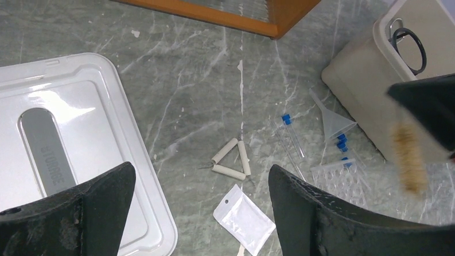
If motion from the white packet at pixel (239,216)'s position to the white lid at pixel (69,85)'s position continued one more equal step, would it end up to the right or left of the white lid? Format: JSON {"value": "left"}
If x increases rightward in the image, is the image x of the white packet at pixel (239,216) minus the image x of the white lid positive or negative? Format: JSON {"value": "positive"}
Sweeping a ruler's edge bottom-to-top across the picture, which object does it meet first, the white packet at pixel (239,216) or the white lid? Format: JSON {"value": "the white packet"}
